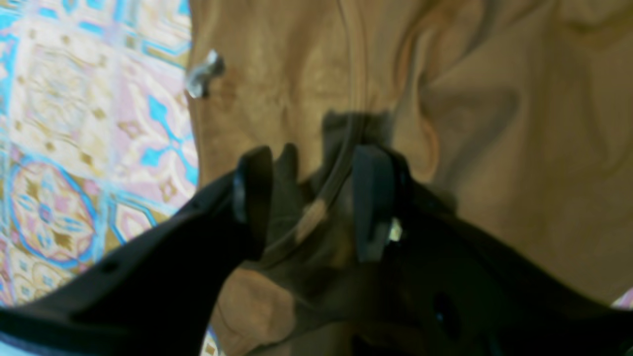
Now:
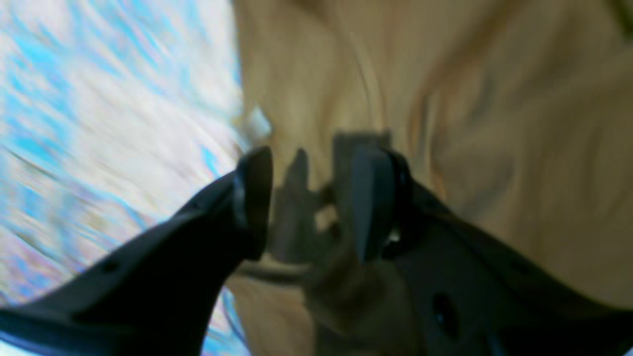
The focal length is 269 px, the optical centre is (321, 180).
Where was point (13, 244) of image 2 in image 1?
out of view
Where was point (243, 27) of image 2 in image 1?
out of view
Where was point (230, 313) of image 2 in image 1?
hidden
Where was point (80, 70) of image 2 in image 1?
out of view
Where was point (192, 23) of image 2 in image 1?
out of view
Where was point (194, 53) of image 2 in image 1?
out of view
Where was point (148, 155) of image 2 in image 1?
[80, 108]
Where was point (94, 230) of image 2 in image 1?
[29, 201]
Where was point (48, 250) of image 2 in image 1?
out of view
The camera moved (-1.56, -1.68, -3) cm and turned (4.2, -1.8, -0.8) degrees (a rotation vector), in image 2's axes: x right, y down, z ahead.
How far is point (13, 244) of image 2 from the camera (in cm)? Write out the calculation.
Same point in image 1: out of view, so can't triangulate
Depth ≈ 26.1 cm
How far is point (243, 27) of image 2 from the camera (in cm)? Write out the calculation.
Same point in image 1: out of view, so can't triangulate
Depth ≈ 18.3 cm
